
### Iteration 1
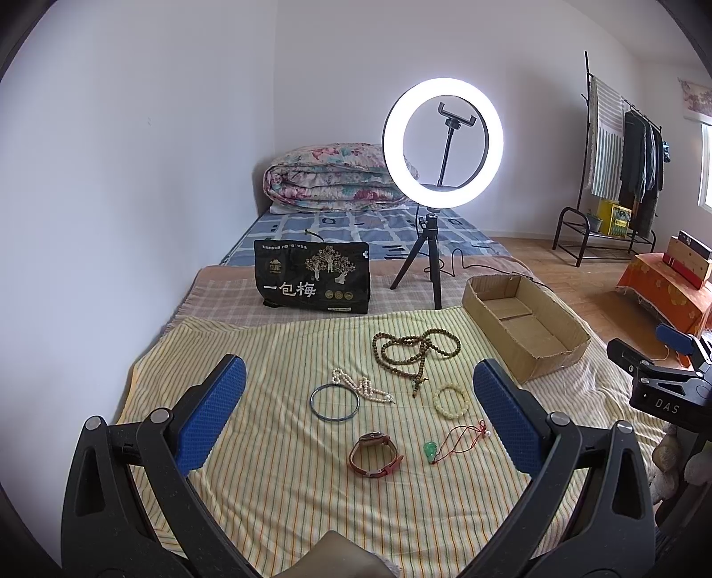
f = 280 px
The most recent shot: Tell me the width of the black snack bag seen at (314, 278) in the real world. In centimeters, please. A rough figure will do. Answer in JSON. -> {"result_cm": 14}

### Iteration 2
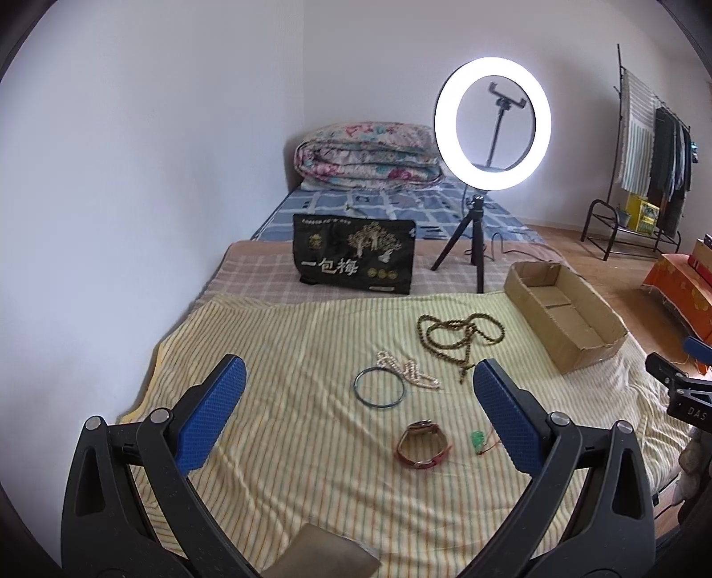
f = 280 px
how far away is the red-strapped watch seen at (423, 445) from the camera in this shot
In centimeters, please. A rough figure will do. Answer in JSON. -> {"result_cm": 28}
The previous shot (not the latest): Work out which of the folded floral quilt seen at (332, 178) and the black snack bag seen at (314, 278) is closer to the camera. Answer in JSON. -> {"result": "black snack bag"}
